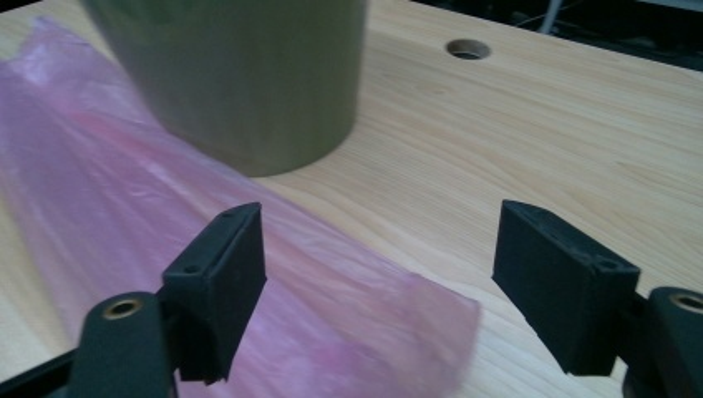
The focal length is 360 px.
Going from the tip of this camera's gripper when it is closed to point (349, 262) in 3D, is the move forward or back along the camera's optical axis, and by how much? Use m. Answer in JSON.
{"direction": "forward", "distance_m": 0.107}

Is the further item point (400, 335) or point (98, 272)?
point (98, 272)

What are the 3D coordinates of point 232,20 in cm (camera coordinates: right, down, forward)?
(-6.0, -9.1, 18.3)

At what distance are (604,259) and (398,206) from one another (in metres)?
0.181

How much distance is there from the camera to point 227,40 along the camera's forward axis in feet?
0.625

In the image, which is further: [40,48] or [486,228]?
[40,48]

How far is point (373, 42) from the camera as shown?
16.20 inches

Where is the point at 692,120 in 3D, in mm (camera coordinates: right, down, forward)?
(293, -68, 308)

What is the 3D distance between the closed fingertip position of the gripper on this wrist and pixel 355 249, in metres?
0.115

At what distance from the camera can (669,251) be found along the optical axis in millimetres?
221

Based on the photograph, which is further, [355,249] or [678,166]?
[678,166]

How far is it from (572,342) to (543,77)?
35.7cm

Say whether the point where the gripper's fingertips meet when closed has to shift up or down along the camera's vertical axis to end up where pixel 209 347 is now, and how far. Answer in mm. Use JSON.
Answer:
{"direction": "down", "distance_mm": 21}

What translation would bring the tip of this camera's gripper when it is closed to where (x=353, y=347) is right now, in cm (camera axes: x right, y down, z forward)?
(-0.7, 7.0, 7.2)

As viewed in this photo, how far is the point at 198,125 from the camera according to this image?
0.239 meters

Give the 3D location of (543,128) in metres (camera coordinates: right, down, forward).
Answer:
(0.163, -0.060, 0.304)

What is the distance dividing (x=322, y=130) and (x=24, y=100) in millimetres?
291

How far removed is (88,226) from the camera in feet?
0.794

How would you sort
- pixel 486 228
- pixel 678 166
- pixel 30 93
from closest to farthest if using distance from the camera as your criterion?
pixel 486 228 < pixel 678 166 < pixel 30 93

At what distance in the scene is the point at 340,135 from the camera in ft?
0.941

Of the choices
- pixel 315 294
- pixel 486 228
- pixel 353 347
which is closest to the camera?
pixel 353 347

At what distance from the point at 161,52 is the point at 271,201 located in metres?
0.110

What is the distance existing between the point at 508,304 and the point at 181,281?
185 millimetres

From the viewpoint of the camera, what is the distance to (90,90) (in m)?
0.335

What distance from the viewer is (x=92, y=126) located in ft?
0.995

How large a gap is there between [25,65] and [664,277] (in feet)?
1.835

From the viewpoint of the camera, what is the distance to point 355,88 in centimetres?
27.7
